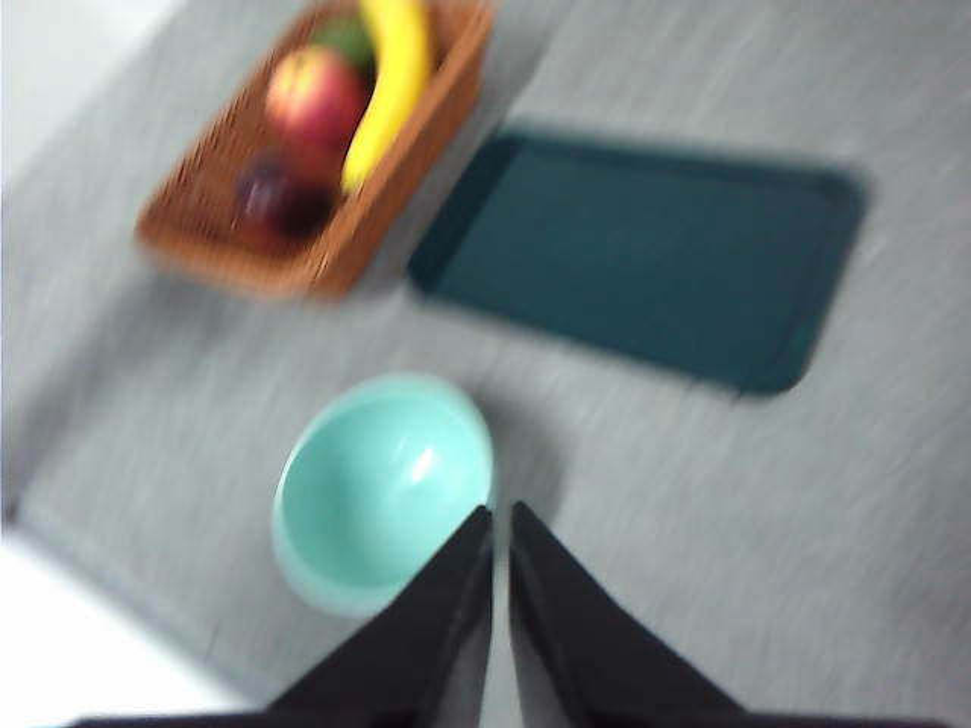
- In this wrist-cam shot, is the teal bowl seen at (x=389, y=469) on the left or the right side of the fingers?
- Left
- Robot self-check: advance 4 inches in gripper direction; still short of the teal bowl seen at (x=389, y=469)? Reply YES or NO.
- YES
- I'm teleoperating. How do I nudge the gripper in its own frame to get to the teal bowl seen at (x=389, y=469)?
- Left by 2.5 inches, down by 5.3 inches, forward by 9.8 inches
